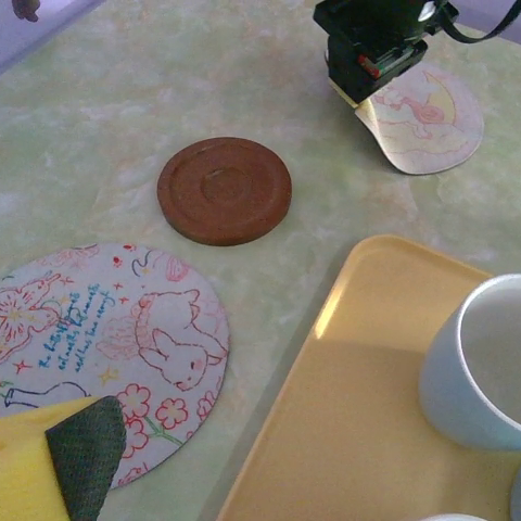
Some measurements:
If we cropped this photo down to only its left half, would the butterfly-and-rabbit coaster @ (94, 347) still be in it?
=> yes
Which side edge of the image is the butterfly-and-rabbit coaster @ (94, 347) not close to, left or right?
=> right
